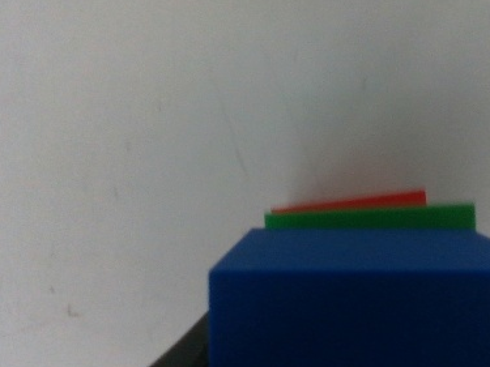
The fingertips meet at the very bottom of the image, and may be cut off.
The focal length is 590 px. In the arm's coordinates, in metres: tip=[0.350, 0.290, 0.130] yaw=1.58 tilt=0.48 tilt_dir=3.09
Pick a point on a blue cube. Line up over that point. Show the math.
Blue cube: at (382, 333)
Going straight down, the gripper lands at: (361, 364)
Error right in the picture ≈ 0.002 m
Error up in the picture ≈ 0.008 m
Picture right, in the arm's axes = (cos(yaw), sin(yaw)) = (cos(1.58), sin(1.58)) = (-0.009, 1.000)
Picture up, in the arm's axes = (-sin(yaw), cos(yaw)) = (-1.000, -0.009)
Move = error right × picture right + error up × picture up = 0.002 × (-0.009, 1.000) + 0.008 × (-1.000, -0.009) = (-0.008, 0.002) m
Goal = tip + move = (0.350, 0.290) + (-0.008, 0.002) = (0.342, 0.292) m
Length of the move = √((-0.008)² + 0.002²) = 0.008 m
Lined up to begin with (within 0.02 m)? 0.008 < 0.02, so yes
